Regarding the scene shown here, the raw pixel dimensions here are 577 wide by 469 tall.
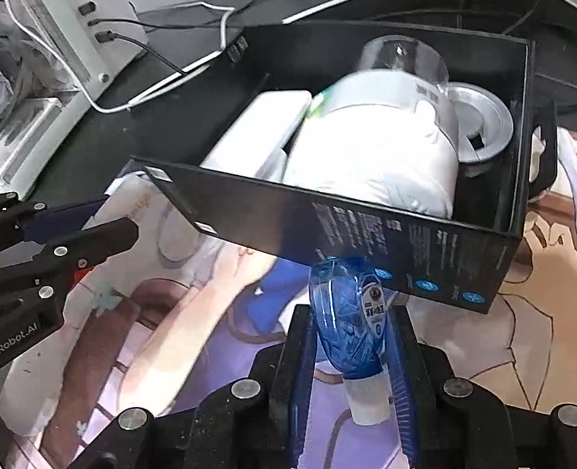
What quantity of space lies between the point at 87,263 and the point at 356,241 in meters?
0.128

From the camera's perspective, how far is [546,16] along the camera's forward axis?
245 millimetres

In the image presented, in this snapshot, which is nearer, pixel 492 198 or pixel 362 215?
pixel 362 215

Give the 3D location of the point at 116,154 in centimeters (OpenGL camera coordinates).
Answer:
(-16.4, 7.2, -32.2)

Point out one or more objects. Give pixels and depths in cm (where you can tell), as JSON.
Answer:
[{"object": "metal ring", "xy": [482, 123]}, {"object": "black cardboard box", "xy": [393, 242], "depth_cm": 13.8}, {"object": "blue correction tape dispenser", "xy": [350, 322], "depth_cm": 11.6}]

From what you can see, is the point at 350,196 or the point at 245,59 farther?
the point at 245,59

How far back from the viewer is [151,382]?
0.195 meters

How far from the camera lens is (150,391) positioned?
192 mm

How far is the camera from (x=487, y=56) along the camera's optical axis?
161mm

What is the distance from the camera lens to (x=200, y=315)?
206 millimetres

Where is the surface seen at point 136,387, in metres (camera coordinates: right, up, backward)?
(-0.092, -0.088, -0.196)

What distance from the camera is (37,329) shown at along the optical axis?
12.0cm

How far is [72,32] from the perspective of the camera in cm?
32.9

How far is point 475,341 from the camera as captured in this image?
0.500 ft

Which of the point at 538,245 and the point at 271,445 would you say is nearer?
the point at 271,445

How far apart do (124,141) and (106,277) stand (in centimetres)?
14.5

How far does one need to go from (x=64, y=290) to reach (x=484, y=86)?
23.6 centimetres

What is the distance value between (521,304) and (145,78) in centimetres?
42.0
